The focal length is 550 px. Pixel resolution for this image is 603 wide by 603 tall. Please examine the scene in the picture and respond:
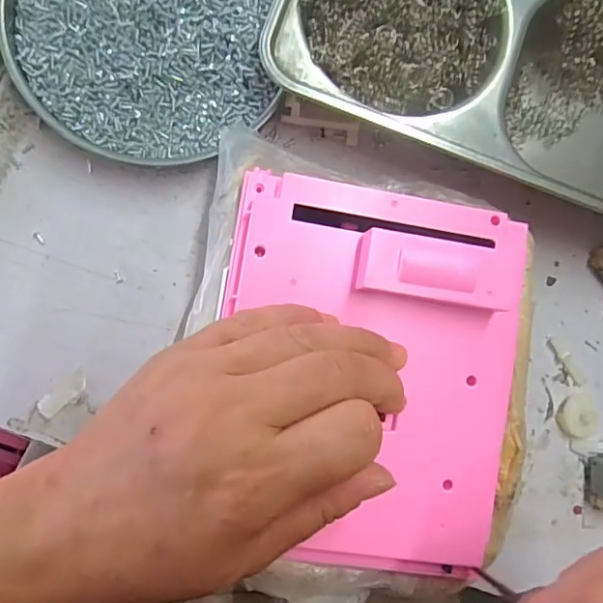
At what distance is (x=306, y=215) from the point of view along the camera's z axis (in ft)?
0.755

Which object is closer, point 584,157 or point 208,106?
point 208,106

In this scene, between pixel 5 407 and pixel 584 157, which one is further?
pixel 584 157

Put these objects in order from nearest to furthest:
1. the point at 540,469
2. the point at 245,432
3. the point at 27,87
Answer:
1. the point at 245,432
2. the point at 27,87
3. the point at 540,469

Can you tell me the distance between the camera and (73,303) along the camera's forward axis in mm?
271

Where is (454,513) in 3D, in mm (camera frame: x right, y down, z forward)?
(64, 89, 231)

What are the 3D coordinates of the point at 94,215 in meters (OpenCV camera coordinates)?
(-0.103, -0.043, 0.275)

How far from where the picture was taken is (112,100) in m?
0.267

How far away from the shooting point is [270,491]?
0.166 metres

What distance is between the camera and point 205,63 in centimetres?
27.3

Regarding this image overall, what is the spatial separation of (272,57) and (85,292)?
0.142 m

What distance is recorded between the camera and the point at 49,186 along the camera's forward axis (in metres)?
0.273

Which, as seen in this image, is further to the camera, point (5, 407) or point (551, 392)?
point (551, 392)

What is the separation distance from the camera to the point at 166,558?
16.9 cm

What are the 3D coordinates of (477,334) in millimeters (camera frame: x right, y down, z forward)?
(75, 14, 235)

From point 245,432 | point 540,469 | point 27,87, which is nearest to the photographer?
point 245,432

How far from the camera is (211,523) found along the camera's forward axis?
0.164 metres

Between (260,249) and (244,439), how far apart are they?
0.086m

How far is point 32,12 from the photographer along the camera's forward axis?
0.851ft

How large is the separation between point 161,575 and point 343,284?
124 mm

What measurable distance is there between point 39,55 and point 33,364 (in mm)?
145

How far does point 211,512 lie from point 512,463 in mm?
150

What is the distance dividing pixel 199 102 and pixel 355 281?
0.409 feet
